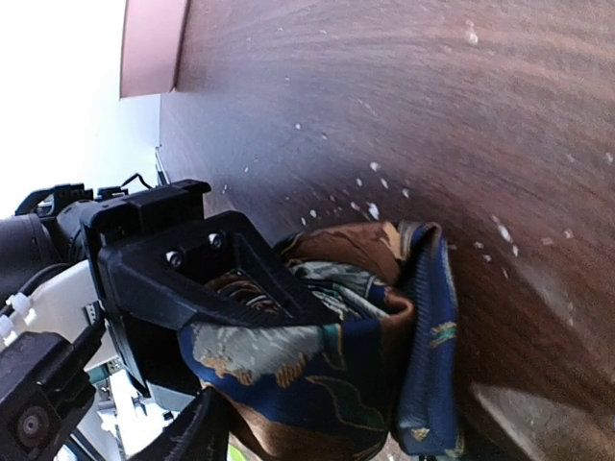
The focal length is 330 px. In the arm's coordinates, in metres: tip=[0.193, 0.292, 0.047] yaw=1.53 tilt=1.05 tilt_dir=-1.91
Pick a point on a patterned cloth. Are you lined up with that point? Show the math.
Patterned cloth: at (314, 391)
Going straight down, the gripper lands at: (400, 366)
Gap right in the picture ≈ 0.016 m, after correcting for the viewing angle (in raw pixels, the point is left of the landing spot)
Gap up in the picture ≈ 0.020 m, after correcting for the viewing angle (in raw pixels, the point is below the landing spot)
Picture right, in the arm's axes = (cos(yaw), sin(yaw)) = (cos(1.53), sin(1.53)) = (0.041, 0.999)
Picture up, in the arm's axes = (-sin(yaw), cos(yaw)) = (-0.999, 0.041)
Move = gap right * picture right + gap up * picture up = 0.016 * (0.041, 0.999) + 0.020 * (-0.999, 0.041) = (-0.019, 0.017) m
New position = tip + move = (0.193, 0.292) + (-0.019, 0.017) = (0.174, 0.309) m
Length of the move = sqrt((-0.019)^2 + 0.017^2) = 0.025 m
Lined up (within 0.02 m)? 0.025 >= 0.02, so no
